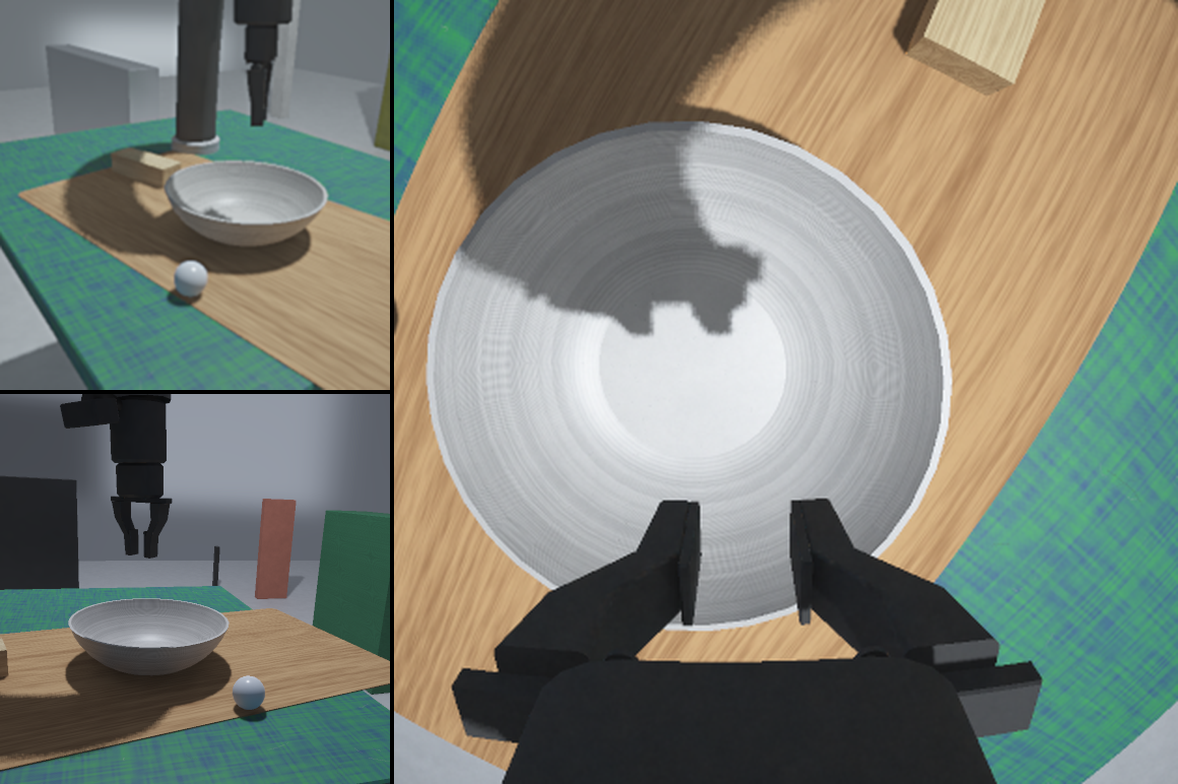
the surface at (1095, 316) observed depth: 0.277 m.
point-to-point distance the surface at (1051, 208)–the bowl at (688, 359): 0.174 m.
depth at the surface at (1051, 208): 0.262 m.
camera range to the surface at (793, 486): 0.275 m.
